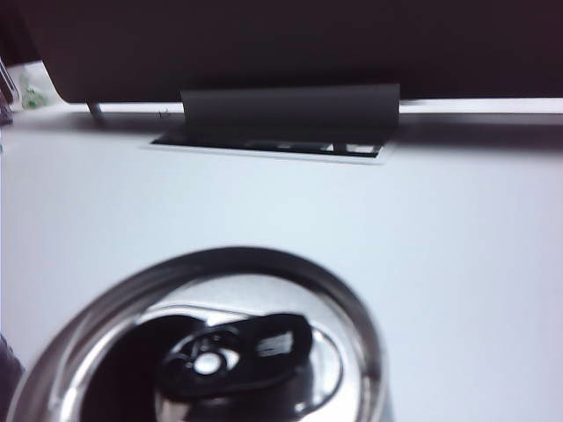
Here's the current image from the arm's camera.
The spot at column 157, row 40 — depth?
around 66 cm

Please report the distance between the lens and the spot at column 232, row 210.
around 40 cm

Where along the depth axis is the spot at column 163, row 105, counting from the camera?
around 76 cm

How do the spot at column 413, row 206 and the spot at column 116, row 125 compare, which is closer to the camera?
the spot at column 413, row 206

I'd like to know which is nearer the camera: the spot at column 114, row 147 or the spot at column 340, row 192.
the spot at column 340, row 192

